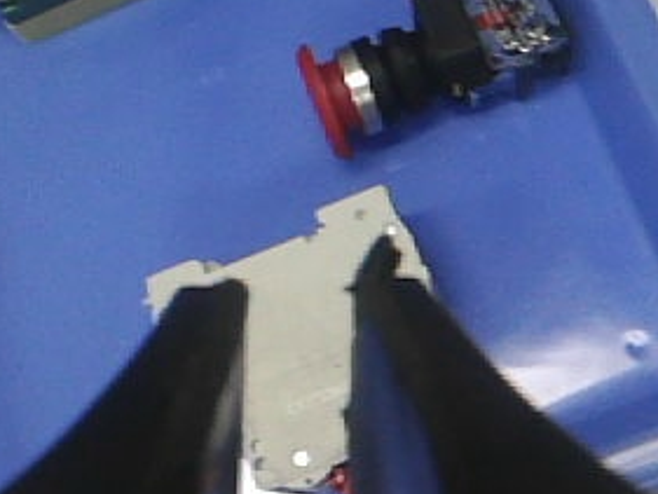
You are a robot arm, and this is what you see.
the surface at [642, 415] z-depth = 31.5 centimetres
closer to camera (the surface at [357, 118] vs the surface at [593, 492]) = the surface at [593, 492]
distance between the surface at [319, 181] and the surface at [581, 427] = 10.6 centimetres
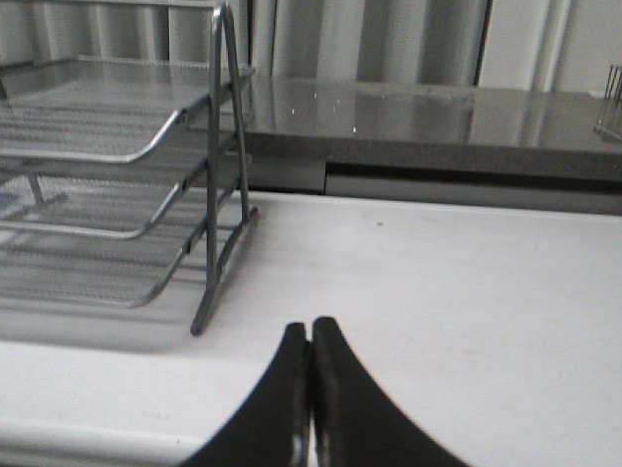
the surface at [411, 17] z-depth = 116.5 centimetres
closer to camera (the surface at [592, 70] vs the surface at [270, 241]) = the surface at [270, 241]
distance between the surface at [270, 241] and the surface at [73, 376] = 28.4 centimetres
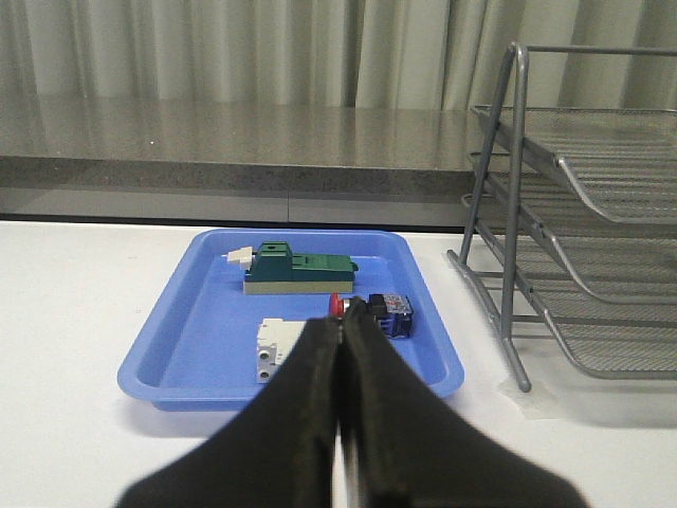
the surface at [364, 78] z-depth = 120.8 centimetres
closer to camera (the surface at [79, 473] vs the surface at [630, 393]) = the surface at [79, 473]
distance between the surface at [125, 189] and the surface at [364, 78] = 66.4 centimetres
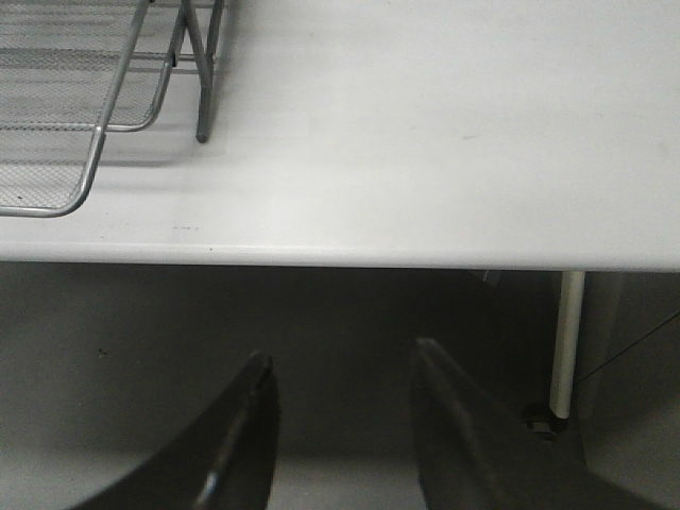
the surface at [73, 173] z-depth = 46.2 centimetres
closer to camera (the surface at [215, 259] vs the surface at [355, 438]) = the surface at [215, 259]
distance between the surface at [404, 235] and the surface at [392, 187] = 4.8 centimetres
